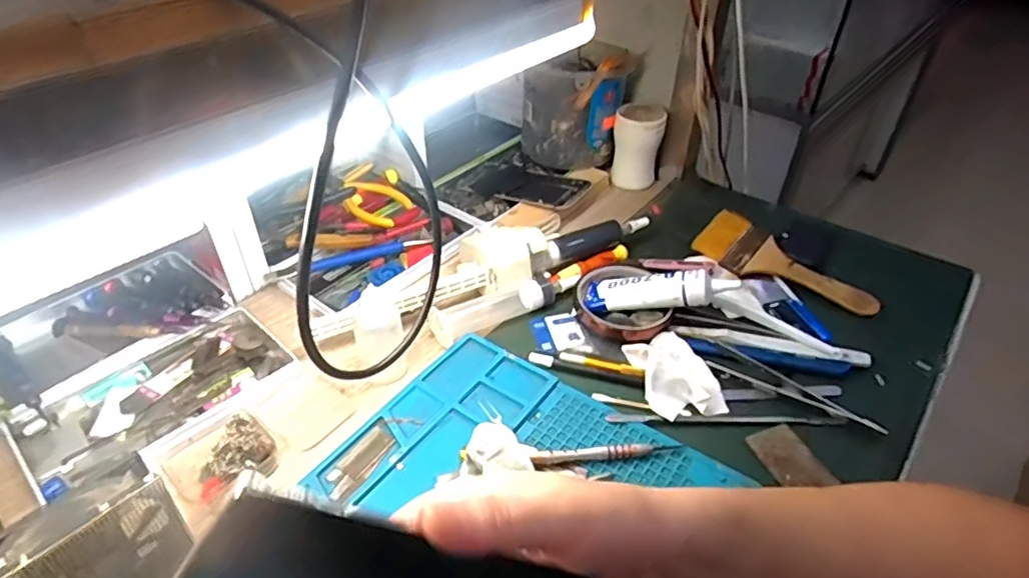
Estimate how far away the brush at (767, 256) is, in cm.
56.8
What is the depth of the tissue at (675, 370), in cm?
47.2
